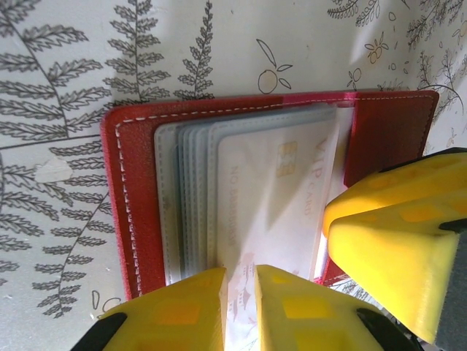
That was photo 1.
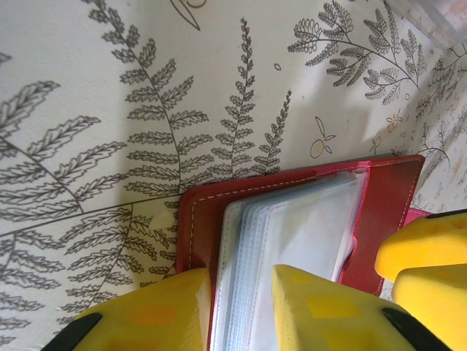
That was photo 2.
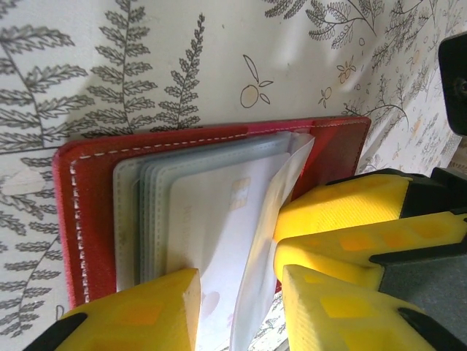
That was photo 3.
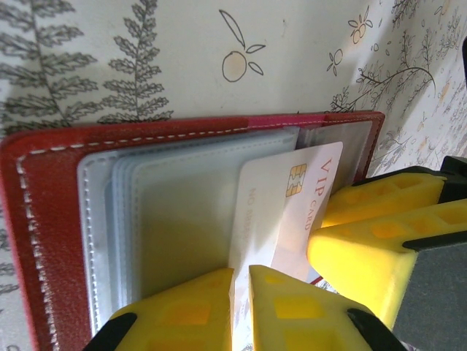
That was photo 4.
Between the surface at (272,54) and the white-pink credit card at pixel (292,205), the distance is six centimetres.
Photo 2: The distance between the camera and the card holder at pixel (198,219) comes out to eight centimetres.
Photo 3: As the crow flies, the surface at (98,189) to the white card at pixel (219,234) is four centimetres.
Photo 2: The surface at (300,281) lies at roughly eight centimetres from the camera.
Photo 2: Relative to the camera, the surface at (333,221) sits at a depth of twelve centimetres.
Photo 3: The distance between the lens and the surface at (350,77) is fourteen centimetres.
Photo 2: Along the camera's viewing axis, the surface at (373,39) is eleven centimetres out.
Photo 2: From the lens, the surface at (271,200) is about nine centimetres away.
